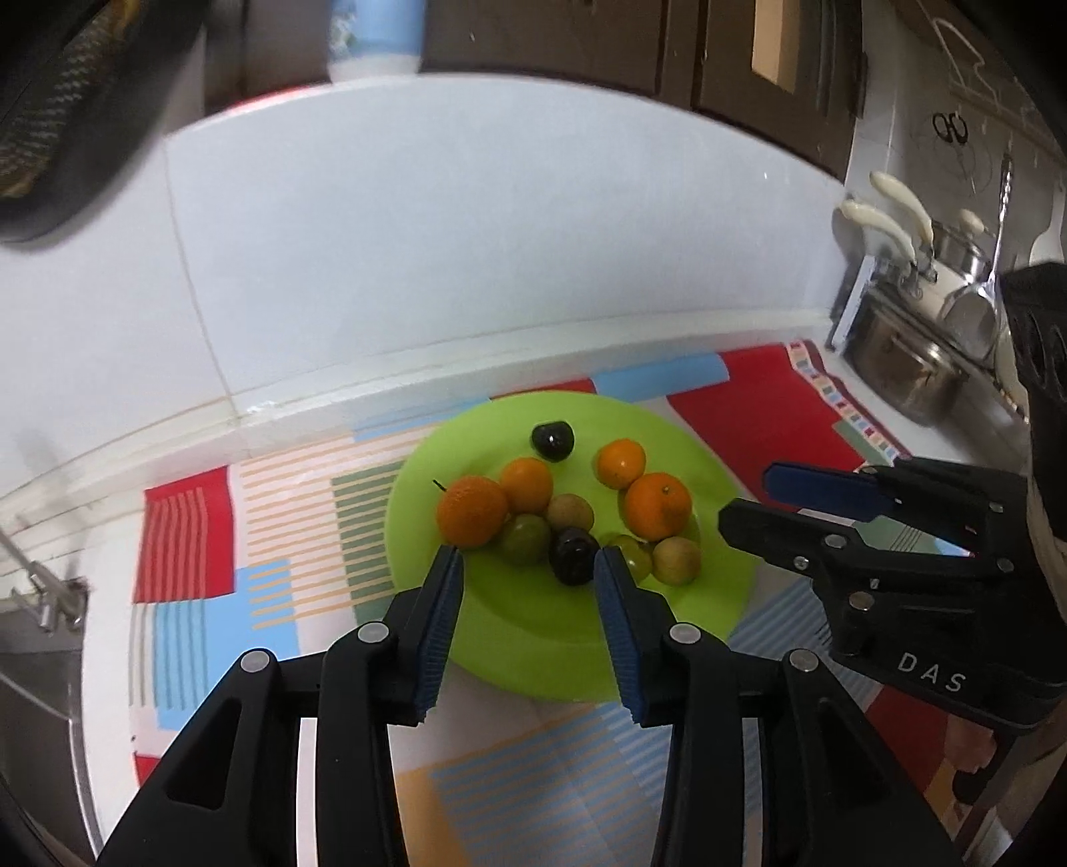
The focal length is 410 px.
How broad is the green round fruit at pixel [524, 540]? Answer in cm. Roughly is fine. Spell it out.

Three centimetres

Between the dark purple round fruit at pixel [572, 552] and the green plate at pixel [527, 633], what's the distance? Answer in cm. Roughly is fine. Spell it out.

Five centimetres

